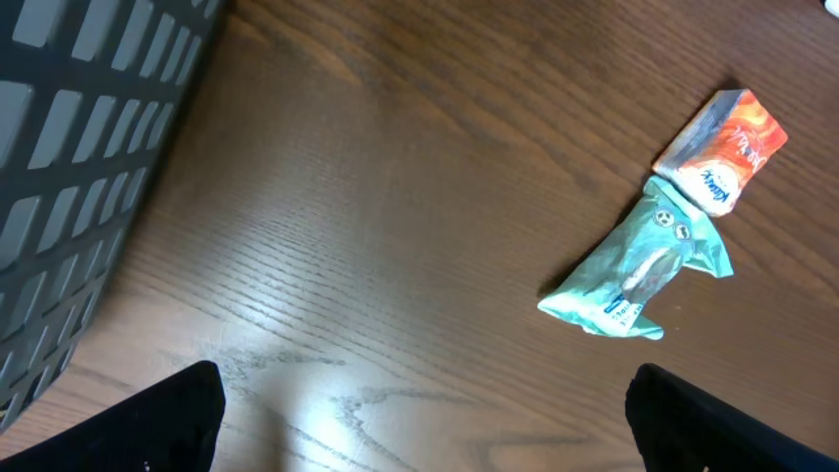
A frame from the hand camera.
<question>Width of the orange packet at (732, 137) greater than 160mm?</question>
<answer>No</answer>
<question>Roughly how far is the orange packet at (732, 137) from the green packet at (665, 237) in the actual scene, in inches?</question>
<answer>3.1in</answer>
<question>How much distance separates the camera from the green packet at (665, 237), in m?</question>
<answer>0.284m</answer>
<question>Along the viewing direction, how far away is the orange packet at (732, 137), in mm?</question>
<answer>279mm</answer>
